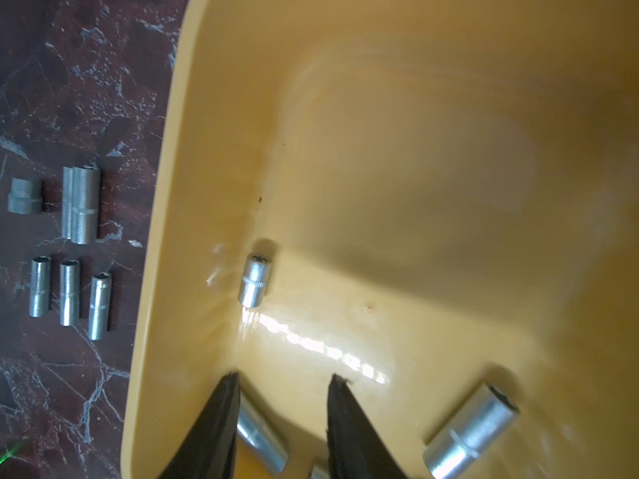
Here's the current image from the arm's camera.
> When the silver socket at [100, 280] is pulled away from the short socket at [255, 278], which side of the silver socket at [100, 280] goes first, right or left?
left
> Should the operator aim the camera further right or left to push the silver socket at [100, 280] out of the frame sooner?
right
